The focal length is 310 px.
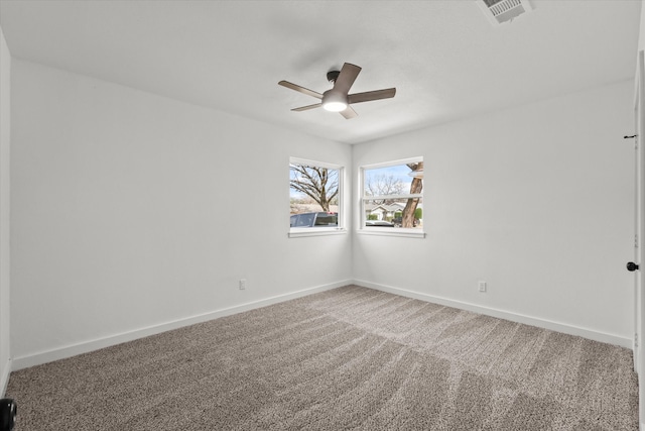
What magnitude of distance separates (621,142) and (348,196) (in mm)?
3273

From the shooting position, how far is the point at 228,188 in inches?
142

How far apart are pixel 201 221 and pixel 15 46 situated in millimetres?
1934

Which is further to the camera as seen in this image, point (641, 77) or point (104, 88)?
point (104, 88)

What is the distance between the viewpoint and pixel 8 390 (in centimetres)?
208

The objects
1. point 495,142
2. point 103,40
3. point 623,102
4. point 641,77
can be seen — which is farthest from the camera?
point 495,142

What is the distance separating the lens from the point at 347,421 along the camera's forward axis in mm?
1762

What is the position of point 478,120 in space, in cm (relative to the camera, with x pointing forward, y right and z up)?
(362, 184, 112)

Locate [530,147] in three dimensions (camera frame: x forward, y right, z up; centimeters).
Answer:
(323, 219, 71)

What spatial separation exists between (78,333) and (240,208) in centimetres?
189

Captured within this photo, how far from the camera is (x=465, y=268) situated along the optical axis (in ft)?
12.4

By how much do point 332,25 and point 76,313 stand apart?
3.03m

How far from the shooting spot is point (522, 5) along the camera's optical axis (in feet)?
5.64

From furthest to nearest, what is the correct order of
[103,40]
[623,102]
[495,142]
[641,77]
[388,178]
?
1. [388,178]
2. [495,142]
3. [623,102]
4. [103,40]
5. [641,77]

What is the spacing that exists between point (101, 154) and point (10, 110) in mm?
620

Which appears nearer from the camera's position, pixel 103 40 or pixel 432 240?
pixel 103 40

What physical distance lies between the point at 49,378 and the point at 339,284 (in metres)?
3.49

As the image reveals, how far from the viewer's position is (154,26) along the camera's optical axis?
1964mm

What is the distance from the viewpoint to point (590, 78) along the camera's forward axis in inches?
105

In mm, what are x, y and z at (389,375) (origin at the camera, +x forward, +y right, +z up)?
(2248, 491, -1175)

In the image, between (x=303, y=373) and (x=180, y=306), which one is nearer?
(x=303, y=373)

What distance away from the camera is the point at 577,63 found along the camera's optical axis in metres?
2.40

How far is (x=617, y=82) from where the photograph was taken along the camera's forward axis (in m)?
2.74
